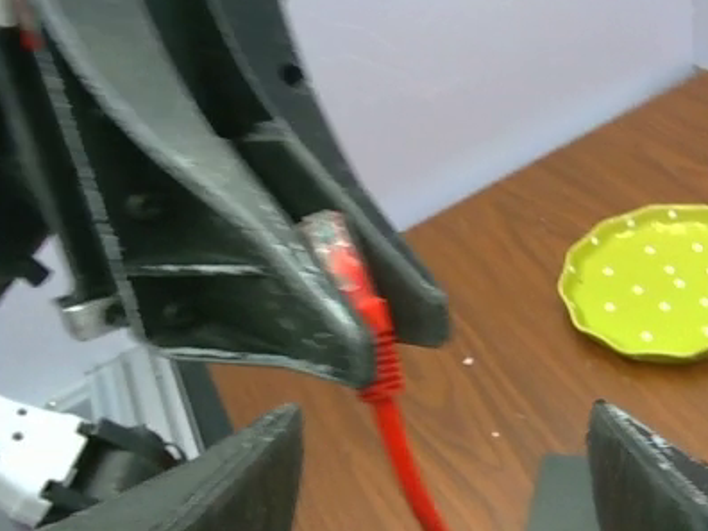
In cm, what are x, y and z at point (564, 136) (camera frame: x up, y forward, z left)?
(15.9, 86.2, -26.0)

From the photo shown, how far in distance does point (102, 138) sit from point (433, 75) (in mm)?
631

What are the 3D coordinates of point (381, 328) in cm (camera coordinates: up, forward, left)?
(-1.4, 15.4, -0.6)

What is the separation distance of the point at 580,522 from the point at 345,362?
37.1 cm

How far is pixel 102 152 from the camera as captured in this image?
182 millimetres

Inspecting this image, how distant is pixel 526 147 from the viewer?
85.6 centimetres

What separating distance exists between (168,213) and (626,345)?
0.47 metres

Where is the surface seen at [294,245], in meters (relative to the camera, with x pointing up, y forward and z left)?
(0.004, 0.155, 0.012)

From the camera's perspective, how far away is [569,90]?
842mm

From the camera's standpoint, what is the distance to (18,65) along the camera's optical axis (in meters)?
0.19

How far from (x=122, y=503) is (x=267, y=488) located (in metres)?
0.03

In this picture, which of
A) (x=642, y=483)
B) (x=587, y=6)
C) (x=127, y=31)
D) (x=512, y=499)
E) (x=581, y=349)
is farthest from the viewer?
(x=587, y=6)

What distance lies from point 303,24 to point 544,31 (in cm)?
27.8

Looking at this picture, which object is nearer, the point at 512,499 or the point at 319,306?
the point at 319,306

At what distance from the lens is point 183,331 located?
19.2 cm

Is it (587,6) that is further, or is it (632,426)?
(587,6)

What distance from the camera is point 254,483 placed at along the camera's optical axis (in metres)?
0.11

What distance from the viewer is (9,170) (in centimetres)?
27.6

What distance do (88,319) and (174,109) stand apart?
0.06 metres

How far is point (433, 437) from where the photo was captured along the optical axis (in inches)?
22.74

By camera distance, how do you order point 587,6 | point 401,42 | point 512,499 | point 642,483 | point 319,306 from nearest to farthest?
point 642,483 < point 319,306 < point 512,499 < point 401,42 < point 587,6

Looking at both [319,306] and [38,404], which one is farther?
[38,404]

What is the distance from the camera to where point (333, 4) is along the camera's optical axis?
70.1cm
